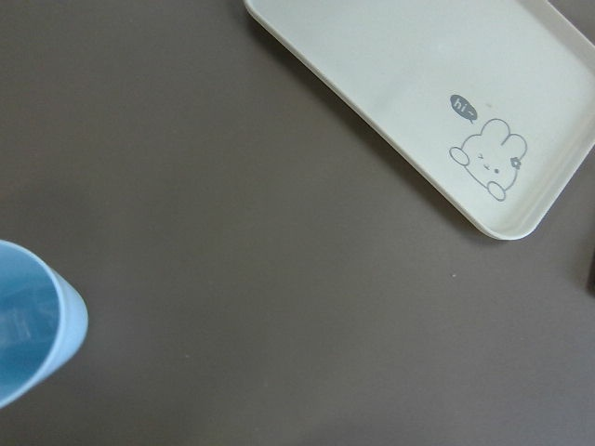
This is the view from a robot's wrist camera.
the spot at pixel (340, 154) camera range: 33.0 centimetres
straight-line distance the spot at pixel (34, 347) to the spot at pixel (306, 389): 16.8 centimetres
farther from viewpoint the spot at pixel (251, 36) vs the spot at pixel (34, 347): the spot at pixel (251, 36)
range to the spot at pixel (306, 389): 28.7 centimetres
depth to the spot at pixel (284, 137): 32.4 centimetres
